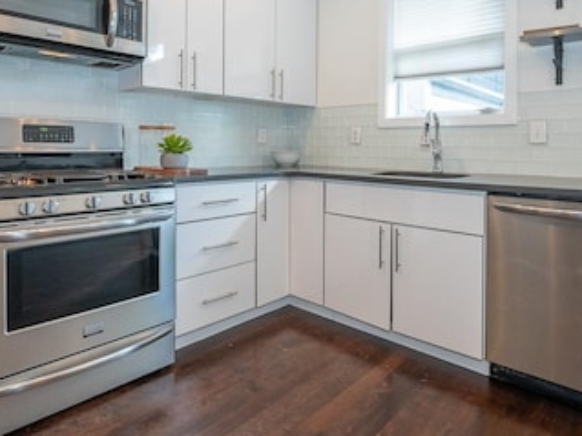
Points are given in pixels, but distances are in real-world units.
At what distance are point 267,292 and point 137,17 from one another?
1723 millimetres

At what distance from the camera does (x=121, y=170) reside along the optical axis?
2.48m

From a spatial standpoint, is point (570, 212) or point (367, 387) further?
point (367, 387)

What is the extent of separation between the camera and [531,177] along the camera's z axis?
2.27 meters

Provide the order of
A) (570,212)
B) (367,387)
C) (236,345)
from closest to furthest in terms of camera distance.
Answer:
(570,212) < (367,387) < (236,345)

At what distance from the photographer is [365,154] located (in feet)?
10.5

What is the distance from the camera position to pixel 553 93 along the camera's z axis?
2.26 metres

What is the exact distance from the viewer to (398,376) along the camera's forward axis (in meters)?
2.21

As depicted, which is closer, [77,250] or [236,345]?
[77,250]

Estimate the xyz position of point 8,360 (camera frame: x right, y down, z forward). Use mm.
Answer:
(-1021, 496, 1780)

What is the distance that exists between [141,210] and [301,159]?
1.85 m

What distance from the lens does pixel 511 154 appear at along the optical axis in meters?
2.47

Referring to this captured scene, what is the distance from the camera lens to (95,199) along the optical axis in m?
1.91

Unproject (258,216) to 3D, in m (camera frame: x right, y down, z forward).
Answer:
(-0.19, -0.03, 2.73)

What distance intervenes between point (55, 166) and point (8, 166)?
8.4 inches

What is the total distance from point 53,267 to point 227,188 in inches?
37.6

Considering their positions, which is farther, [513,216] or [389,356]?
[389,356]

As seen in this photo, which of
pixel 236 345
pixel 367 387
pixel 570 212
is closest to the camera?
pixel 570 212

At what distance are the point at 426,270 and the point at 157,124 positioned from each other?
1815mm

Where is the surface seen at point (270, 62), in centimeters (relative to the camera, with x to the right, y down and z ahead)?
(-13, -110, 302)

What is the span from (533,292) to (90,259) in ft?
6.09

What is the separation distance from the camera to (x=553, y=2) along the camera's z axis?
7.17 feet

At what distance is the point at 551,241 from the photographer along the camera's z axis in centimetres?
181
